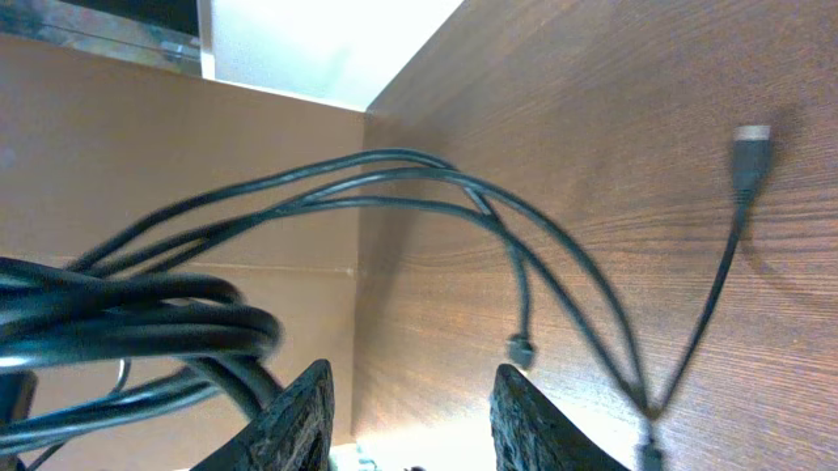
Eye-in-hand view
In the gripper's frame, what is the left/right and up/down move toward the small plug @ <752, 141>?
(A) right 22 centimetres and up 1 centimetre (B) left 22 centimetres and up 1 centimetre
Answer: (A)
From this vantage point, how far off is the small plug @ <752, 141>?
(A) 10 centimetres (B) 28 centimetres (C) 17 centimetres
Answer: (B)
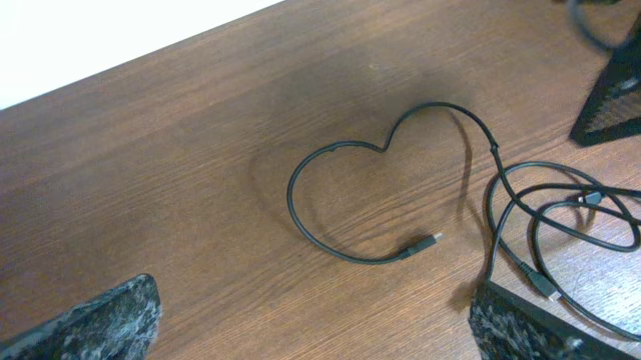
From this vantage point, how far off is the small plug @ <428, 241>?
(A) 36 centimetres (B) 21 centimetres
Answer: (A)
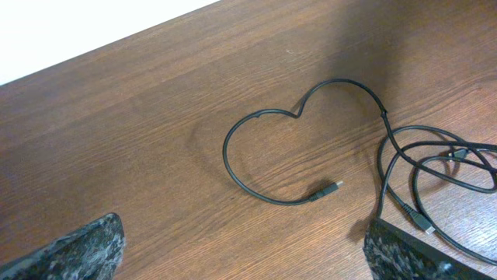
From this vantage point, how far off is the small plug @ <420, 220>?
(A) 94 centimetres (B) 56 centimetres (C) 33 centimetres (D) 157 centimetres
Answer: (C)
